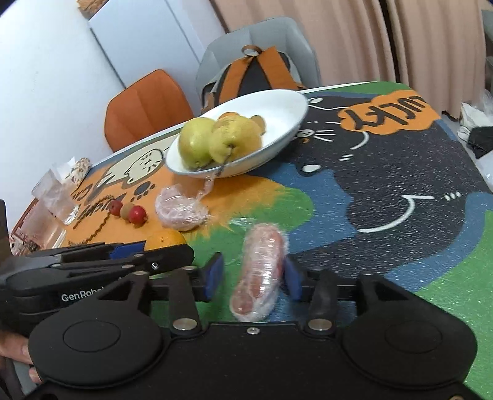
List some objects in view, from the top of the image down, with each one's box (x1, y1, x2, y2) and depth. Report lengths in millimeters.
- beige curtain: [211, 0, 395, 85], 1032 mm
- gray chair: [196, 17, 321, 100], 601 mm
- orange and black backpack: [202, 45, 306, 113], 630 mm
- orange chair: [104, 70, 194, 151], 993 mm
- white bowl: [165, 89, 308, 179], 311 mm
- green pear: [209, 115, 262, 164], 214 mm
- green pear: [178, 117, 215, 170], 266 mm
- clear plastic wrapped food: [155, 185, 210, 231], 237 mm
- red bead: [109, 199, 123, 217], 314 mm
- red bead: [128, 205, 147, 226], 272 mm
- plastic-wrapped sausage: [230, 223, 288, 322], 140 mm

